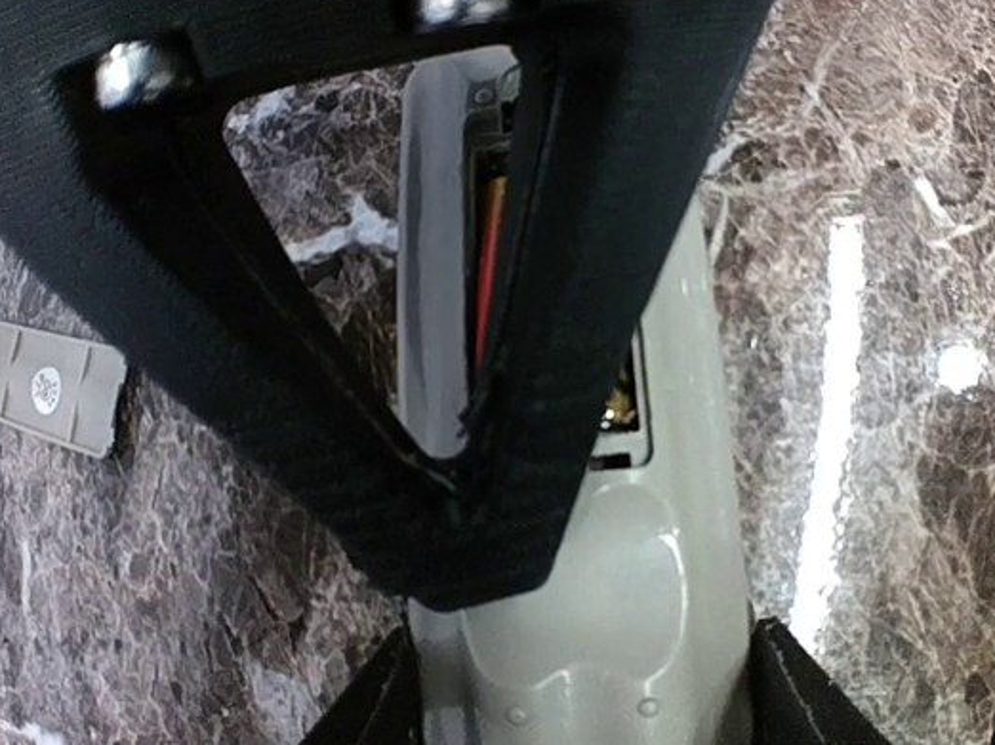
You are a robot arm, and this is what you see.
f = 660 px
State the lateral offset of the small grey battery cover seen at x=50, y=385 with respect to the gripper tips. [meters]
Left 0.122 m
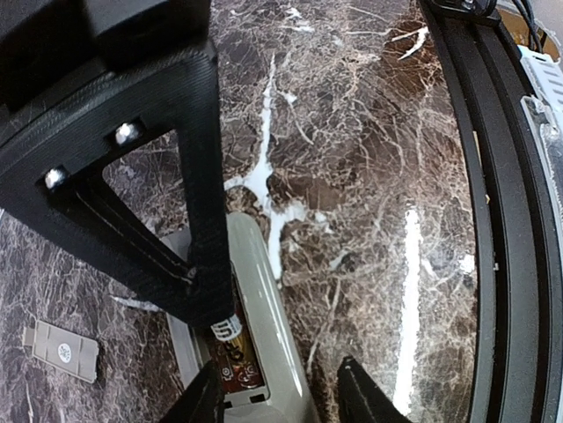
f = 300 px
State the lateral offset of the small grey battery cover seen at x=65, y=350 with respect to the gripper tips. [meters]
Left 0.119 m
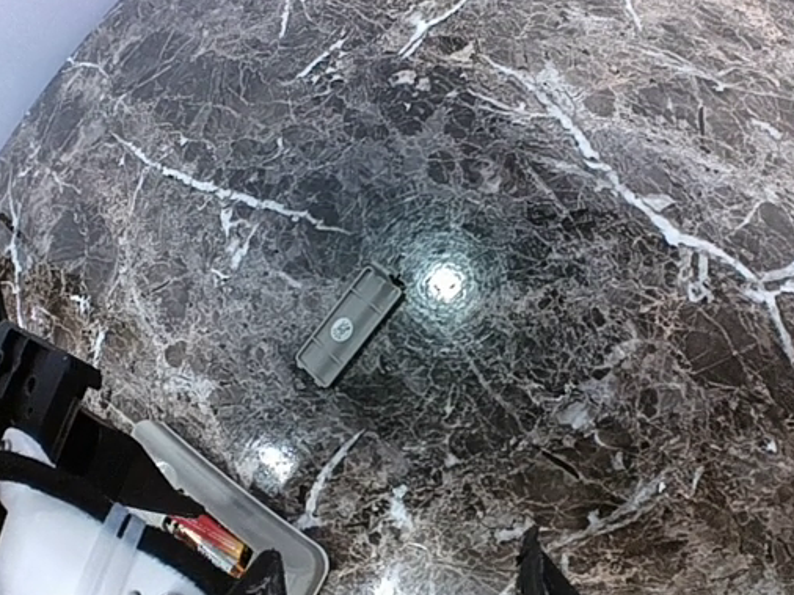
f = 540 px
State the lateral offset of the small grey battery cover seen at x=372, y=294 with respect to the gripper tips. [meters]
Left 0.012 m
